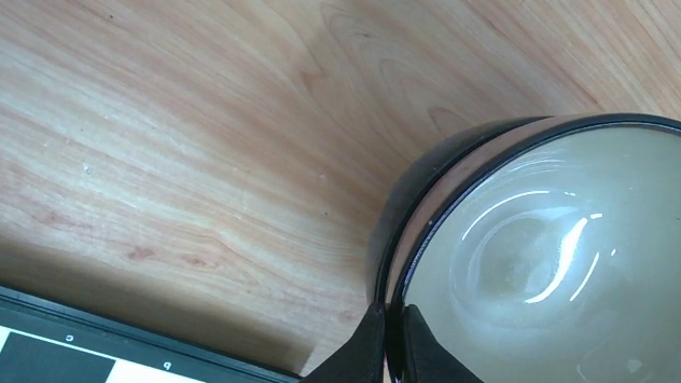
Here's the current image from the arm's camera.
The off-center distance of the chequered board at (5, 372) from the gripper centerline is 14.0 centimetres left.
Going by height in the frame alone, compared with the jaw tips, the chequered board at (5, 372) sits lower.
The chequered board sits 16.6 centimetres from the camera.
